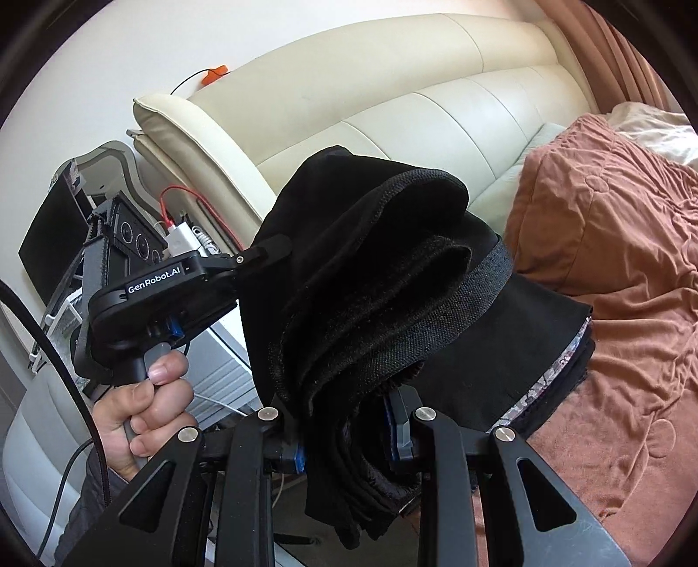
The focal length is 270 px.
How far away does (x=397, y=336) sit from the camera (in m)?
0.071

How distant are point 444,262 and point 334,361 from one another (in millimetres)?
40

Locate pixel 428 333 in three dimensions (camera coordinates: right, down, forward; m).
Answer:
(0.022, 0.010, 0.071)

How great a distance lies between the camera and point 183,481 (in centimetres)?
4.6

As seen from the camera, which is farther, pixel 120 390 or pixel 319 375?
pixel 120 390

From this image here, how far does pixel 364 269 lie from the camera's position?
0.078 meters

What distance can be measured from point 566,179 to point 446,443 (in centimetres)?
37.7

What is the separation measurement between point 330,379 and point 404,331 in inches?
1.00

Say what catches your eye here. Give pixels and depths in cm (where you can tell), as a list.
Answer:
- brown quilt [611,244]
- pants [371,279]: 7.6 cm
- white charger [183,238]

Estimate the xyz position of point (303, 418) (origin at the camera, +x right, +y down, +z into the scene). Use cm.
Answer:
(-1.3, 3.7, 7.8)

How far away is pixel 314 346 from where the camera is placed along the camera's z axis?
79 millimetres

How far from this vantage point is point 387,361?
0.235 feet

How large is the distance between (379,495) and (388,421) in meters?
0.041

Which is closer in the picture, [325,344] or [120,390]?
[325,344]

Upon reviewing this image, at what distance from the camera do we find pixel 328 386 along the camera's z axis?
0.078 meters

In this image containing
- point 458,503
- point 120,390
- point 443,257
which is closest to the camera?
point 458,503

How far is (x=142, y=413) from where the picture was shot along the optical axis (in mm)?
115

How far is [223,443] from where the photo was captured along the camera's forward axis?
0.214 ft
